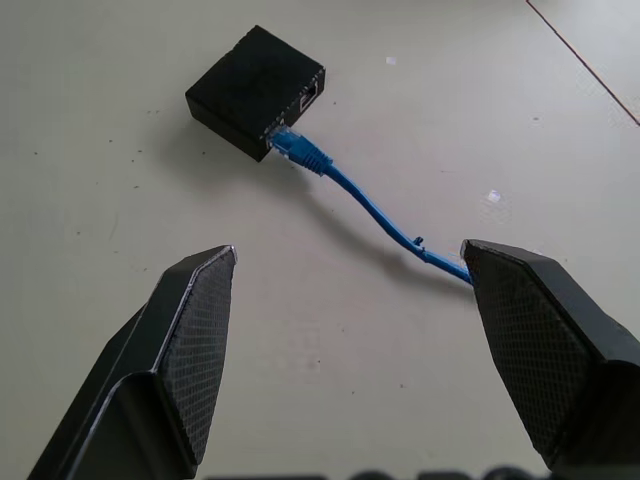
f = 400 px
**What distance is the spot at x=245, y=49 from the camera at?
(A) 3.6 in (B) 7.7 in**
(B) 7.7 in

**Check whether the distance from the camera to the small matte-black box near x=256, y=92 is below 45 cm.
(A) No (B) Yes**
(B) Yes

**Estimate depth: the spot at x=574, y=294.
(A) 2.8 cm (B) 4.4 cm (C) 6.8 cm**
(C) 6.8 cm

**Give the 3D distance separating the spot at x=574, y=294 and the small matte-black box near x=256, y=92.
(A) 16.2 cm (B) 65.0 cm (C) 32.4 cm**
(A) 16.2 cm

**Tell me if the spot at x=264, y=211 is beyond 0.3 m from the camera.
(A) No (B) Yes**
(A) No

